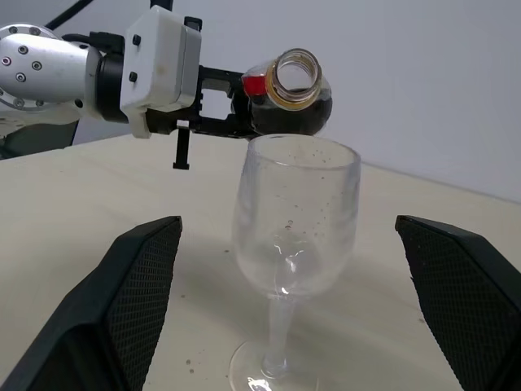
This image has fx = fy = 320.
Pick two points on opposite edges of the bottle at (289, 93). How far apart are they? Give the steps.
Actual size ≈ 5.2 cm
Opposite edges: (249, 101), (329, 87)
Size in the image = √((329 − 249)² + (101 − 87)²) = 81 px
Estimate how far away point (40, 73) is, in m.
0.209
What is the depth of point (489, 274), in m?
0.065
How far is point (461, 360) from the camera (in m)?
0.071
